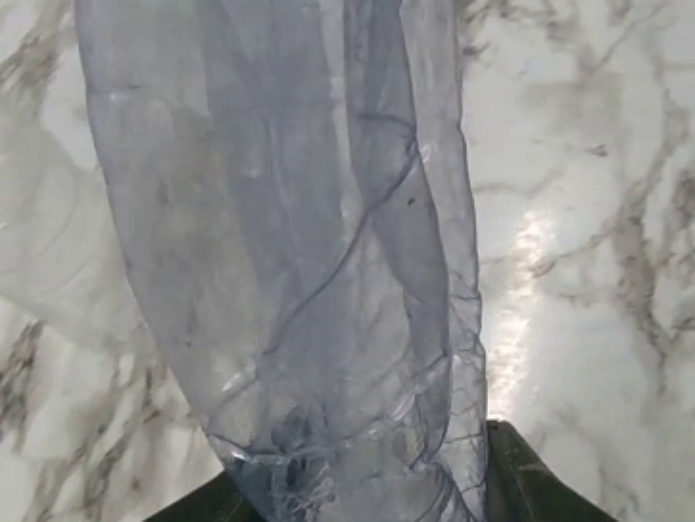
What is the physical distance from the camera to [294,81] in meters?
0.076

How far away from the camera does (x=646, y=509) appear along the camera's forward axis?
28.8 cm

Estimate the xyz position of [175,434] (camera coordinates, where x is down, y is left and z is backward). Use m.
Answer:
(0.083, 0.082, -0.363)

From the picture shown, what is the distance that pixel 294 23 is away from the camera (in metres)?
0.074

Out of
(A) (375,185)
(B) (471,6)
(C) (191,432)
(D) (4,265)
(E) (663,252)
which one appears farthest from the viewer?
(B) (471,6)

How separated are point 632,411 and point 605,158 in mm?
130

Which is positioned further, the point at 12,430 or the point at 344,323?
the point at 12,430

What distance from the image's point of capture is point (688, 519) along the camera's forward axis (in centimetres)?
28.1

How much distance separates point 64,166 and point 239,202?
251mm

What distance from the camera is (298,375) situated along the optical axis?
8.8cm

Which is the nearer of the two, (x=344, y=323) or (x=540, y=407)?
(x=344, y=323)

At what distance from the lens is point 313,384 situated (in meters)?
0.089

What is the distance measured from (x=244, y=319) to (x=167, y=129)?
22 mm

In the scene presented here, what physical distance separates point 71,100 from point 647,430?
38.4 cm

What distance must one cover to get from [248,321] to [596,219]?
11.77 inches

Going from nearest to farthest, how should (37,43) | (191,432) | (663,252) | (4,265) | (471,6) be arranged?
(4,265)
(663,252)
(191,432)
(471,6)
(37,43)

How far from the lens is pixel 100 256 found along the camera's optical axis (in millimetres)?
335

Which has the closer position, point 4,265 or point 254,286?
point 254,286

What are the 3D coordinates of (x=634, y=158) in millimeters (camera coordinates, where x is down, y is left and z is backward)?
(-51, -141, -363)

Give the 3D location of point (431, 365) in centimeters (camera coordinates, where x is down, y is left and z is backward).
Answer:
(1.3, -1.1, -9.4)

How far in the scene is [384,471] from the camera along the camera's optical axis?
0.096 m

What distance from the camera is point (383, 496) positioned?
0.318ft

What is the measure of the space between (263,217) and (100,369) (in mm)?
338
